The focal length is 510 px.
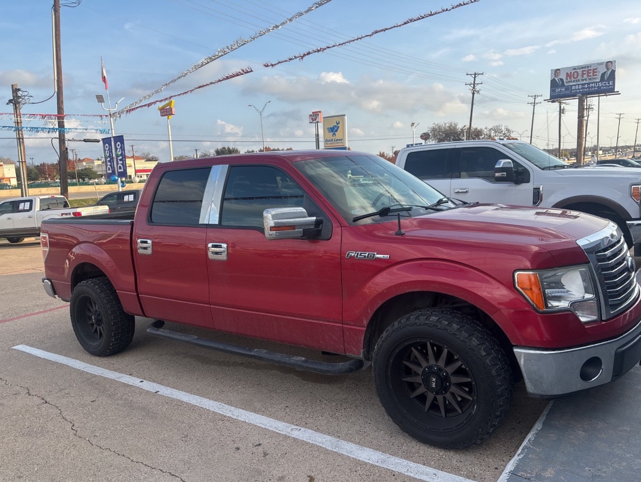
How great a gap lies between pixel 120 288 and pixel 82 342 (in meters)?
0.91

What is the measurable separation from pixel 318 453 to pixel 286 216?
4.96ft

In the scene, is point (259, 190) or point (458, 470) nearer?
point (458, 470)

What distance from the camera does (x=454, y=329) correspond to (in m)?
2.96

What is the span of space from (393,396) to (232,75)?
12.5m

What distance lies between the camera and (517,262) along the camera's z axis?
110 inches

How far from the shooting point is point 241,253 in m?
3.91

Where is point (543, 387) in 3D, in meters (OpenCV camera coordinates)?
(1.24, 0.81, 2.81)

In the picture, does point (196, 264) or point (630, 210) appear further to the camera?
point (630, 210)

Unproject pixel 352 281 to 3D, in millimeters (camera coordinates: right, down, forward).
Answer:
(211, 269, 3381)

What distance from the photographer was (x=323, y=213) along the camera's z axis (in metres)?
3.58

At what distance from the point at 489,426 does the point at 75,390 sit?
11.3 feet

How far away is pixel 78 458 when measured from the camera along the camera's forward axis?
3.29 meters

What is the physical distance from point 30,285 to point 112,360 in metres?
5.43

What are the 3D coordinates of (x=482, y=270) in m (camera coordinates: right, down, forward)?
(0.92, 0.17, 2.90)

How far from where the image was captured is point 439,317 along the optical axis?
305 cm

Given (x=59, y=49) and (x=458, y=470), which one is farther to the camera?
(x=59, y=49)

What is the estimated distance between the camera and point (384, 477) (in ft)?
9.45

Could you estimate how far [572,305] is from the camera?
2809mm

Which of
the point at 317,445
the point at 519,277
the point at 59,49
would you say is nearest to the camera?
the point at 519,277

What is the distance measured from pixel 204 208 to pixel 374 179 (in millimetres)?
1448

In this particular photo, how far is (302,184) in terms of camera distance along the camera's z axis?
375cm

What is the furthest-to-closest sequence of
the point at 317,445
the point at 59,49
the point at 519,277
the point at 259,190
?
the point at 59,49 → the point at 259,190 → the point at 317,445 → the point at 519,277
